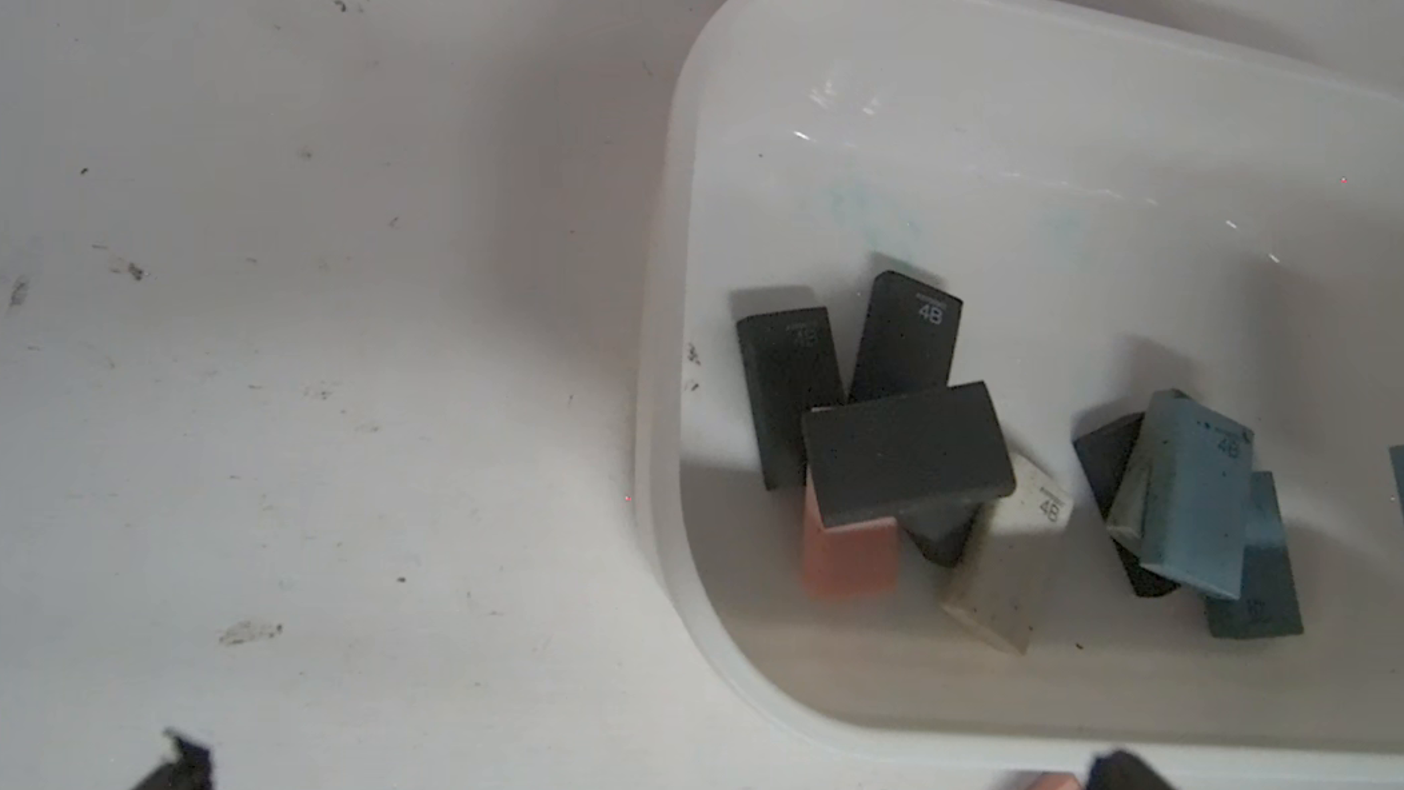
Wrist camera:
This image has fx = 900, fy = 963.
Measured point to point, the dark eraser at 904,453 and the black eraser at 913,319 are 5.4 cm apart.
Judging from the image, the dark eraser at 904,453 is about 4.5 cm long.
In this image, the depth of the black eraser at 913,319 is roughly 25.3 cm.
